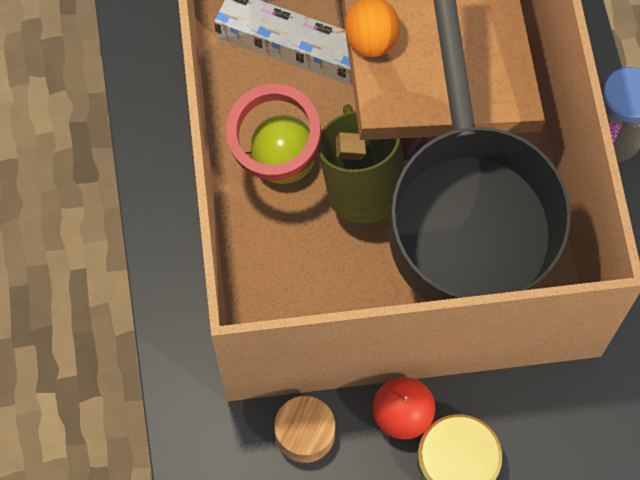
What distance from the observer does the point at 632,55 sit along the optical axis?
2.41 meters

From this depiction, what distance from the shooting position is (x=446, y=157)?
1.42m

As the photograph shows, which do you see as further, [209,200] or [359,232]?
[359,232]

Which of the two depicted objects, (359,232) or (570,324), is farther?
(359,232)

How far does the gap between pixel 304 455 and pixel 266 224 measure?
27.2 cm

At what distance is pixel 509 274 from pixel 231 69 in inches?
16.89

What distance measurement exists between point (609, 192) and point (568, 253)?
19.8 centimetres

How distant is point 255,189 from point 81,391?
0.76m

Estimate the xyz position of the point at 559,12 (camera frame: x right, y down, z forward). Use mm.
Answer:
(251, -238, 1460)

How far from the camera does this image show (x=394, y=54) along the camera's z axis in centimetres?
145.9

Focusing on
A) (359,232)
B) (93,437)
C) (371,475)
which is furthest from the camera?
(93,437)

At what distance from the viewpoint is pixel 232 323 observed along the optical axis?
4.917 ft

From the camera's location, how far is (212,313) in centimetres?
127.4

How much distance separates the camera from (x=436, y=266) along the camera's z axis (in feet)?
4.62

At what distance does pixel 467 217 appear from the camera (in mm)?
1418

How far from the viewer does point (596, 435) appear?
4.771 feet

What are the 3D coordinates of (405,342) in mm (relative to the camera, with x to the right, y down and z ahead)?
(83, 100, 1356)
